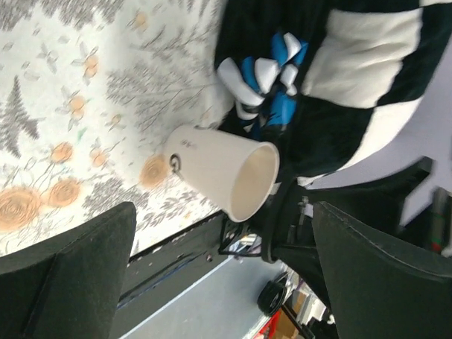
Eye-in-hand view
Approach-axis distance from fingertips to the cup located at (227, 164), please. Roughly 11.9 cm.
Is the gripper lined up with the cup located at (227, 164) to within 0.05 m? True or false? False
